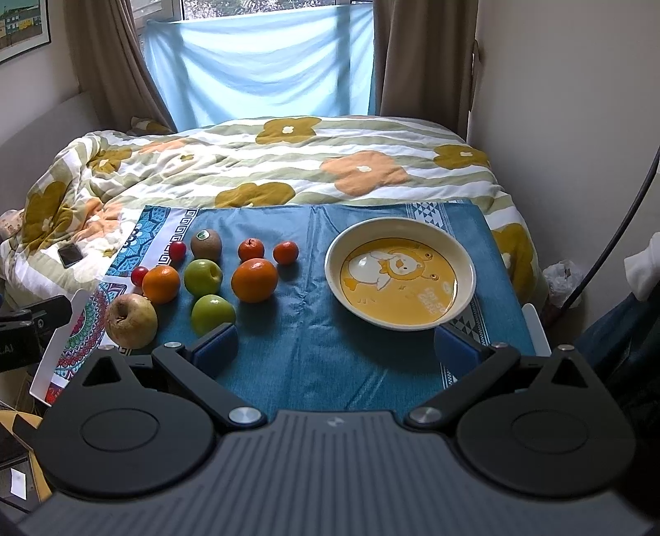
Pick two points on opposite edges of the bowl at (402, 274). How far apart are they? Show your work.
Physical span ~ 20.0 cm
Opposite edges: (326, 254), (473, 294)
Span in pixels = sqrt((473 - 326)**2 + (294 - 254)**2) = 152 px
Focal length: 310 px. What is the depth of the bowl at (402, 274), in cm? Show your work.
Distance from the camera = focal length * physical span / span in pixels = 310 * 20.0 / 152 = 40.8 cm
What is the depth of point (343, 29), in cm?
132.1
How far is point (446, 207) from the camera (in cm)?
53.2
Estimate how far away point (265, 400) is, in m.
0.29
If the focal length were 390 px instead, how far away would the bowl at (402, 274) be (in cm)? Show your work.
Distance from the camera = focal length * physical span / span in pixels = 390 * 20.0 / 152 = 51.3 cm
